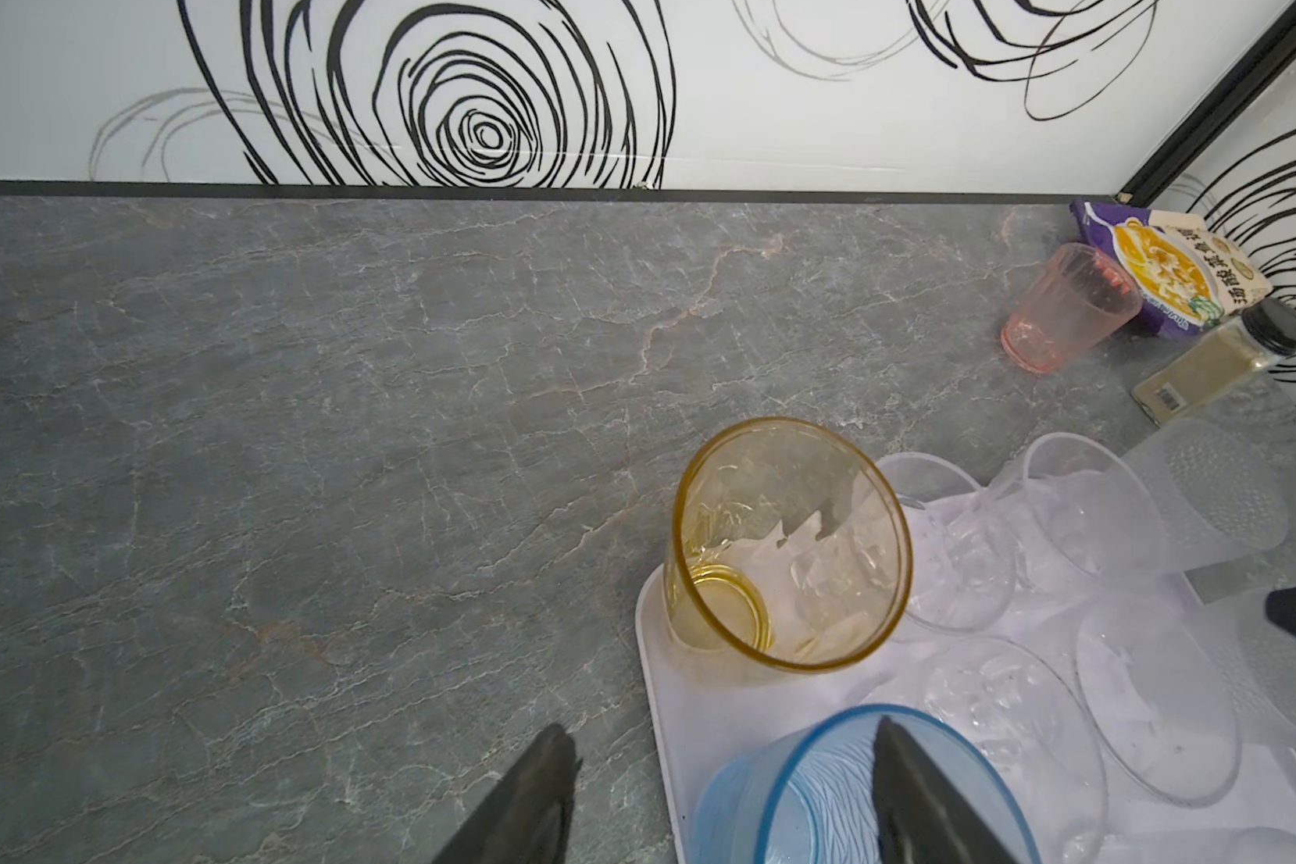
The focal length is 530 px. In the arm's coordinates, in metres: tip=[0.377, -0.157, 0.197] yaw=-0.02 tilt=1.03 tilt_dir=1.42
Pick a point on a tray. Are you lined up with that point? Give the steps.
Tray: at (707, 722)
Spot straight below the gripper: (632, 774)
Error right in the picture: about 0.036 m
Error up in the picture: about 0.021 m
Picture right, in the arm's axes = (cos(yaw), sin(yaw)) = (cos(-0.02), sin(-0.02)) = (1.000, -0.020)
Picture up, in the arm's axes = (-sin(yaw), cos(yaw)) = (0.020, 1.000)
Move = error right * picture right + error up * picture up = 0.036 * (1.000, -0.020) + 0.021 * (0.020, 1.000) = (0.036, 0.020) m
Target = tip + move = (0.377, -0.157) + (0.036, 0.020) = (0.413, -0.137) m
Distance to move = sqrt(0.036^2 + 0.020^2) = 0.041 m
Lined up (within 0.02 m)? 0.041 >= 0.02, so no
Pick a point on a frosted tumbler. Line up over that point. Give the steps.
Frosted tumbler: at (1082, 299)
Spot straight below the gripper: (632, 774)
Error right in the picture: about 0.298 m
Error up in the picture: about 0.282 m
Picture right, in the arm's axes = (cos(yaw), sin(yaw)) = (cos(-0.02), sin(-0.02)) = (1.000, -0.020)
Picture up, in the arm's axes = (-sin(yaw), cos(yaw)) = (0.020, 1.000)
Move = error right * picture right + error up * picture up = 0.298 * (1.000, -0.020) + 0.282 * (0.020, 1.000) = (0.304, 0.276) m
Target = tip + move = (0.377, -0.157) + (0.304, 0.276) = (0.681, 0.119) m
Distance to move = sqrt(0.304^2 + 0.276^2) = 0.411 m
Already lined up (within 0.02 m)? 0.411 >= 0.02, so no
